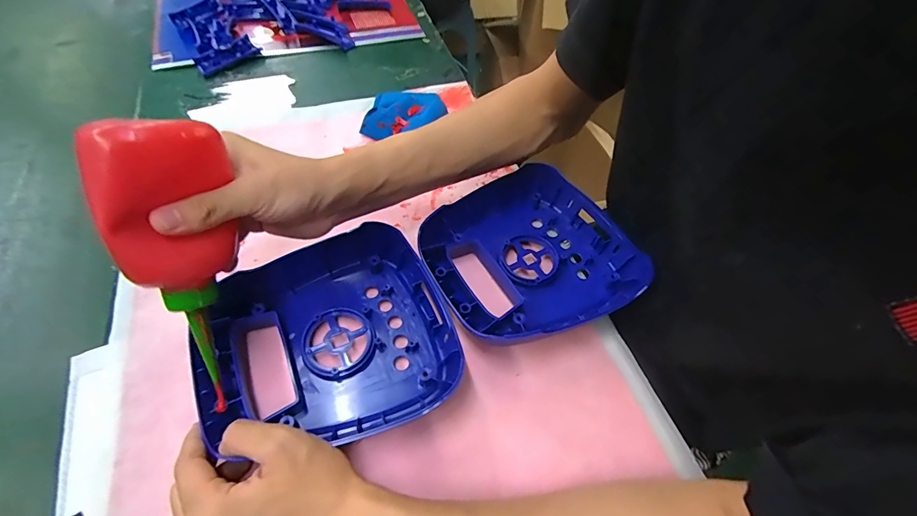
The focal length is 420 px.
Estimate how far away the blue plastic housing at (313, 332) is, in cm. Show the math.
Edge pixels: (195, 396), (445, 299)
True size ≈ 21.0 cm
Size in the image = √((445 - 195)² + (396 - 299)²) = 268 px
Depth = focal length · true size / size in the image = 420 · 21.0 / 268 = 32.9 cm
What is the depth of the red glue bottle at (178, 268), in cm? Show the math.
Edge pixels: (195, 120), (215, 411)
True size ≈ 17.6 cm
Size in the image = √((215 - 195)² + (411 - 120)²) = 292 px
Depth = focal length · true size / size in the image = 420 · 17.6 / 292 = 25.3 cm
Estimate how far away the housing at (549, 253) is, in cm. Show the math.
Edge pixels: (451, 305), (615, 223)
True size ≈ 16.8 cm
Size in the image = √((615 - 451)² + (305 - 223)²) = 183 px
Depth = focal length · true size / size in the image = 420 · 16.8 / 183 = 38.6 cm
